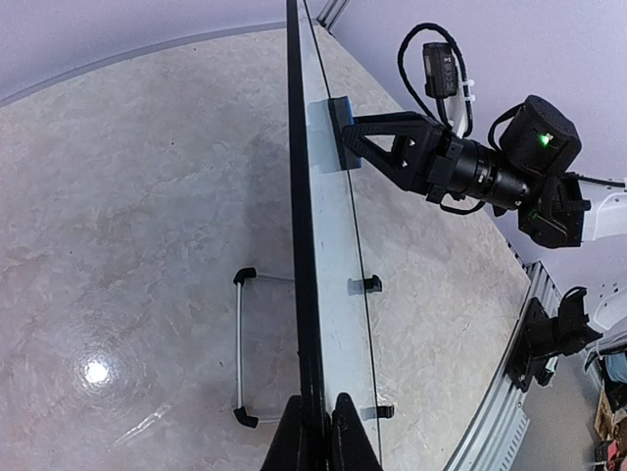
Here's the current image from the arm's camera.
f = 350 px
> I'd like to know the distance between the surface at x=64, y=168 and the surface at x=216, y=83.
Approx. 241 millimeters.
> Determine the distance from the surface at x=183, y=117 to the surface at x=171, y=307.
Approx. 238 millimeters.
> Which lies at the greater depth: the surface at x=344, y=448 or the surface at x=183, y=117?
The surface at x=183, y=117.
> How far is the surface at x=212, y=199 from the surface at x=344, y=448?
Approx. 340 millimeters.
> Find the depth of the surface at x=87, y=213.
Approx. 299 millimeters.
> Depth estimate for the surface at x=171, y=307, please.
Approx. 306 millimeters.
> Tell me: the surface at x=64, y=168 or the surface at x=216, y=83, which is nearer the camera?
The surface at x=64, y=168.
